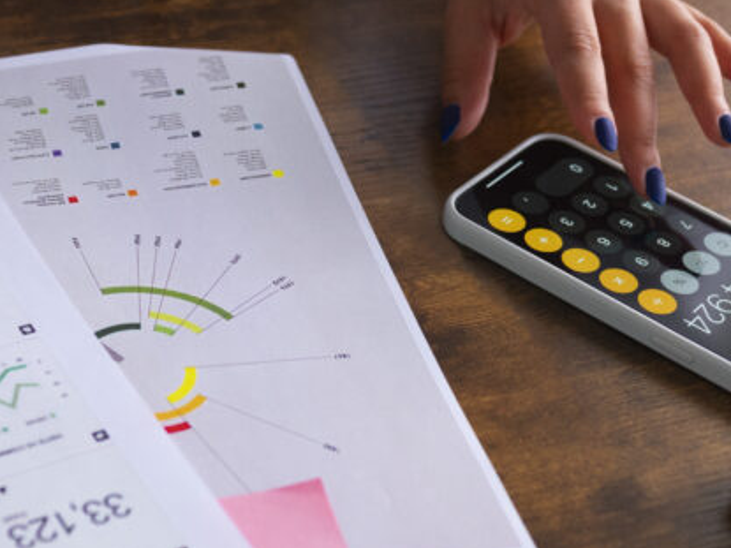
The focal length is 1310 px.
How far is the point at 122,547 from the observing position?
449 mm

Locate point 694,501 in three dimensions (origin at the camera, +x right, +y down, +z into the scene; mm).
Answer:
(128, 89, 513)

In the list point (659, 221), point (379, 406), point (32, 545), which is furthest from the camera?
point (659, 221)

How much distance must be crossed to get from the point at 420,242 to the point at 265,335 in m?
0.10

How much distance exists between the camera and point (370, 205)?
0.62 metres

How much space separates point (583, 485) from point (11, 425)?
0.72 feet

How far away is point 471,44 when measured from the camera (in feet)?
2.28

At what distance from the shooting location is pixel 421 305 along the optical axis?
58 cm

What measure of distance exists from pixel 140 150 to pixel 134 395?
157mm

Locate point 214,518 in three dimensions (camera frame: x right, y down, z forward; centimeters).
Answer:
(-5, 9, 47)

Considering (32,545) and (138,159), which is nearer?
(32,545)

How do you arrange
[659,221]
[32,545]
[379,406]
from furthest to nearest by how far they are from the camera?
[659,221]
[379,406]
[32,545]

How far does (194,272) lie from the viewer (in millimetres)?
562

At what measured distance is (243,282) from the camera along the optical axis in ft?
1.85

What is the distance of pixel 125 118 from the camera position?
0.63 m

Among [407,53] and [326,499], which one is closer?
[326,499]

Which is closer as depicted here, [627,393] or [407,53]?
[627,393]

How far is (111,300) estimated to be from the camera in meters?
0.54

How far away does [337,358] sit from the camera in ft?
1.77

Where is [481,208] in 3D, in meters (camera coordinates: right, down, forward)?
(0.05, -0.03, 0.62)

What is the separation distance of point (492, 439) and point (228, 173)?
0.19 metres

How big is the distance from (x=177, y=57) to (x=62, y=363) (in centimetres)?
22

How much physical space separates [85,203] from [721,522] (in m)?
0.30
